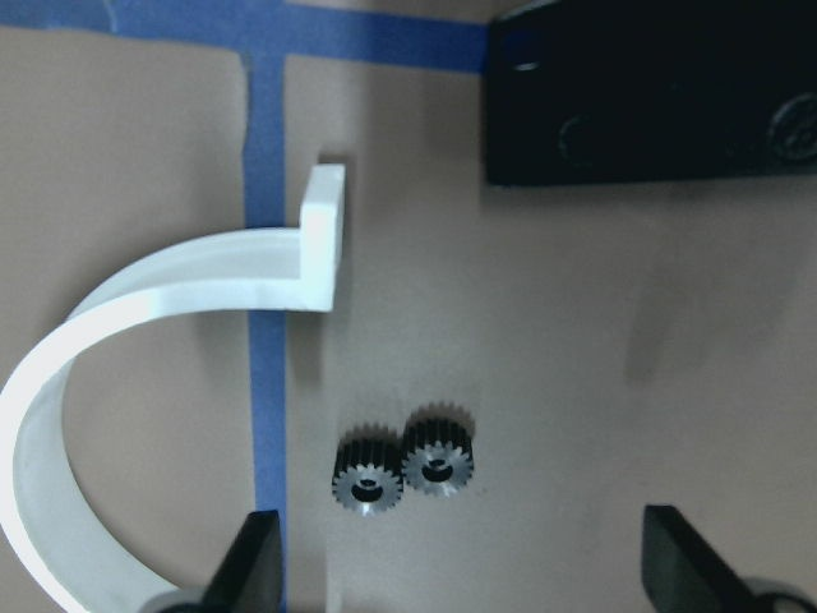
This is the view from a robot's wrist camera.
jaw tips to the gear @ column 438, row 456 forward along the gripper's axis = 0.014 meters
